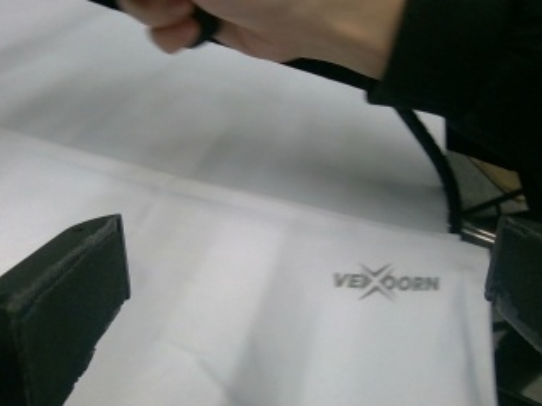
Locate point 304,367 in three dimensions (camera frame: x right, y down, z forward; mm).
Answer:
(16, 80, 178)

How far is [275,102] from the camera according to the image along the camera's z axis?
332mm

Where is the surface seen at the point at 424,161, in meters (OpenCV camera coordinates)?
(0.132, -0.036, 0.316)

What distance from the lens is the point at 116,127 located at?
10.54 inches

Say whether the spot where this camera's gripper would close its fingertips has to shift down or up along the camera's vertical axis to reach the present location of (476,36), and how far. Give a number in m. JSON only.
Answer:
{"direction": "up", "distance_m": 0.095}

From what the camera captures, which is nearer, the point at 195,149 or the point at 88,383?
the point at 88,383

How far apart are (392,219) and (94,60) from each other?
0.934 feet

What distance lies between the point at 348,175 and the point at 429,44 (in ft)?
0.367

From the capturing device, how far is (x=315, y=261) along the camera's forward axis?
0.727 ft

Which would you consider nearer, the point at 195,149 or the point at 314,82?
the point at 195,149

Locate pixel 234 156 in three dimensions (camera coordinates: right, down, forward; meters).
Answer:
(-0.027, -0.034, 0.272)

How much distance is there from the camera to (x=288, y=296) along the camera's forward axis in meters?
0.202

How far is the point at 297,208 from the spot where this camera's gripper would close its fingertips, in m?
0.135

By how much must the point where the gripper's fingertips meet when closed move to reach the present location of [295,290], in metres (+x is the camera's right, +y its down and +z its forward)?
(0.003, 0.041, 0.093)

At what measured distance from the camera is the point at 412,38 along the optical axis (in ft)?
0.630

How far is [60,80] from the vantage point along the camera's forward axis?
29.4 cm

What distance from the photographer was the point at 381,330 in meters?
0.199

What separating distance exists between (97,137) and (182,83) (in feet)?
0.325

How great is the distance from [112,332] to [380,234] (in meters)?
0.170

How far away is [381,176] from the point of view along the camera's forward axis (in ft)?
0.951

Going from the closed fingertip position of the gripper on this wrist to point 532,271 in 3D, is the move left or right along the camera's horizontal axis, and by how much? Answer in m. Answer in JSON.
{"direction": "right", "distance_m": 0.045}

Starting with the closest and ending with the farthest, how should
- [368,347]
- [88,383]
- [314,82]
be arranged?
[88,383] → [368,347] → [314,82]

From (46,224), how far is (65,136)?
0.256ft

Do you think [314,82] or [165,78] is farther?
[314,82]

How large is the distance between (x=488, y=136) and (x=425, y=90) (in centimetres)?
5.5

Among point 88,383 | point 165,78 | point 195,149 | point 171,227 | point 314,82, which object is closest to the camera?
point 88,383

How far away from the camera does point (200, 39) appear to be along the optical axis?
0.673ft
